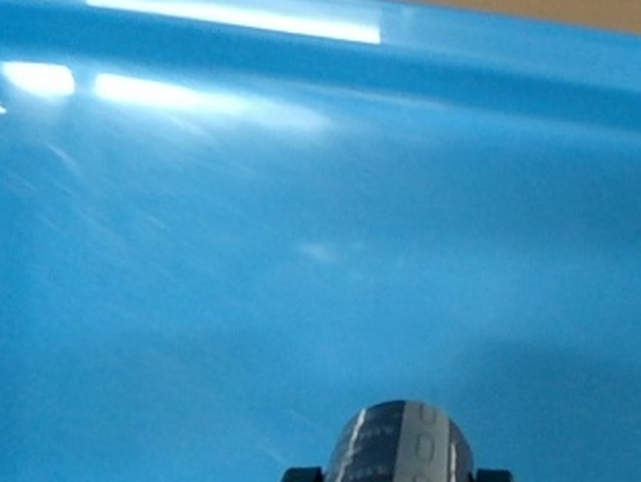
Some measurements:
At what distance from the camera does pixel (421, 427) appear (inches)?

about 6.1 in

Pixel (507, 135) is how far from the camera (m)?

about 0.229 m

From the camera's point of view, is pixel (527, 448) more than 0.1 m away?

yes

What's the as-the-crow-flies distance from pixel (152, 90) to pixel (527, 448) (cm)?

about 15.8 cm

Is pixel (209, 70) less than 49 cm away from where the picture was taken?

yes

